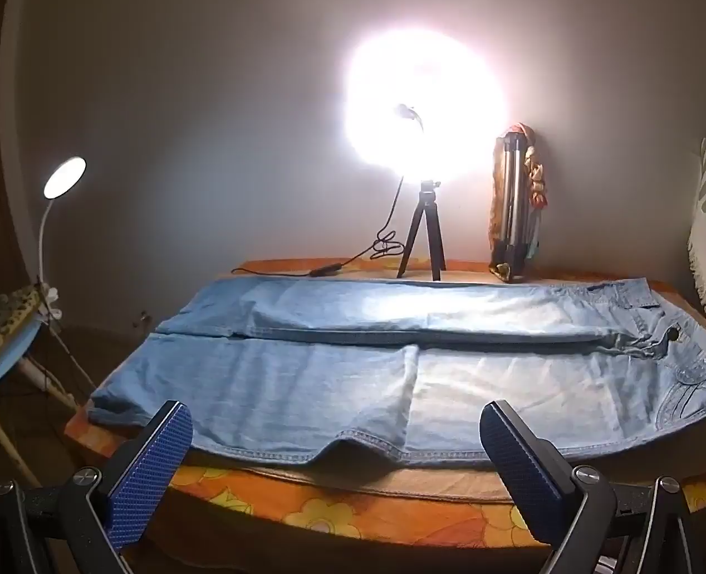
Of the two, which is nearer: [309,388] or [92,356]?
[309,388]

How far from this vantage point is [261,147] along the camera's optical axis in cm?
71.9

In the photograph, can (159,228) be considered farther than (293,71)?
Yes

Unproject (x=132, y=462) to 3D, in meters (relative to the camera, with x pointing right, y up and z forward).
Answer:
(-0.056, -0.044, 0.064)

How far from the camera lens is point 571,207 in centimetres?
63.4

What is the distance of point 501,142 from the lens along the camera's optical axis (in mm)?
587

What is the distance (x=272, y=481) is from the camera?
10.48 inches

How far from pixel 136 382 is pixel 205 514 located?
238 millimetres

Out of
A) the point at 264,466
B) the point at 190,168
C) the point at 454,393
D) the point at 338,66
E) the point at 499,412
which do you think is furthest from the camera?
the point at 190,168

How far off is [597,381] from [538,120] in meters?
0.532

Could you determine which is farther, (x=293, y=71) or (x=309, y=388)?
(x=293, y=71)

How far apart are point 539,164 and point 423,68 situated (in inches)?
11.41

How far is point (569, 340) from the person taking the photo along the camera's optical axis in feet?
1.299

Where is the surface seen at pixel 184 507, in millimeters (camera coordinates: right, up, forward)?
(-173, -226, 263)

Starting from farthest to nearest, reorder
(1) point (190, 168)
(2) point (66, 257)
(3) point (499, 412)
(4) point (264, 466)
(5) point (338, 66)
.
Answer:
1. (2) point (66, 257)
2. (1) point (190, 168)
3. (5) point (338, 66)
4. (4) point (264, 466)
5. (3) point (499, 412)

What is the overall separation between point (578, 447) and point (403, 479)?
179 millimetres

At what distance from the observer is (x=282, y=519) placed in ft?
0.759

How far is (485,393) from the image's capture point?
34.6 centimetres

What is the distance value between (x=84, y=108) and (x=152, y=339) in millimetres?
903

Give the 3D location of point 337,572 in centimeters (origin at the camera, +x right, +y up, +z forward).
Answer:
(-1.3, -28.1, 24.7)

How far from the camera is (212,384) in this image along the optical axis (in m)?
0.397

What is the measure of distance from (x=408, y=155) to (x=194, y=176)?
0.559 metres

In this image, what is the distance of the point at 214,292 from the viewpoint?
2.150 ft
